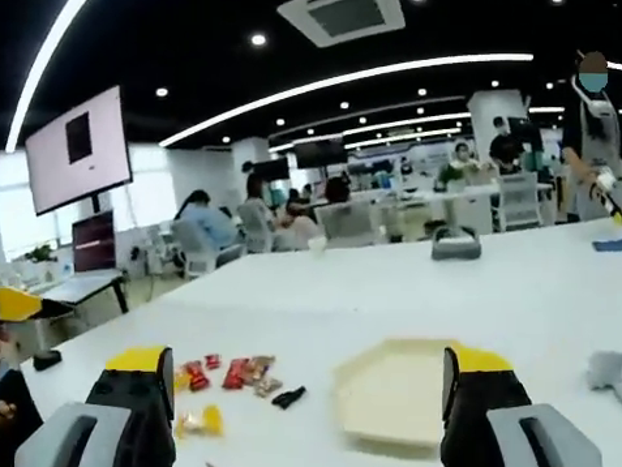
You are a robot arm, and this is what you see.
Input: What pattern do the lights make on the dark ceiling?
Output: Long white strips and small round spots
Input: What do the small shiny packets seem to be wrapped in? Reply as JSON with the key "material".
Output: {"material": "plastic"}
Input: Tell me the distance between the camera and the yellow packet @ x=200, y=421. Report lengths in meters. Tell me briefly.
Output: Around 0.28 meters.
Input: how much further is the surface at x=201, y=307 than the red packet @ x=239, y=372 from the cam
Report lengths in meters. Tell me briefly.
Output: 0.35 meters farther.
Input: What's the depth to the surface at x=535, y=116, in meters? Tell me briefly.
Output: Close to 4.08 meters.
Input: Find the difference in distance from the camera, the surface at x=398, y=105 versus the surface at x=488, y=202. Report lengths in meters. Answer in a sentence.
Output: It's 2.62 meters farther away.
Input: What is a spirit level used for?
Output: A spirit level is used to check whether a surface is perfectly horizontal or vertical.
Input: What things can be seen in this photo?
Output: There are small wrapped packets, a cream tray, a white table, office chairs, screens, ceiling lights and several people.
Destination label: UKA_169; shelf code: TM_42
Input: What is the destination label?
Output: The destination label is UKA_169.
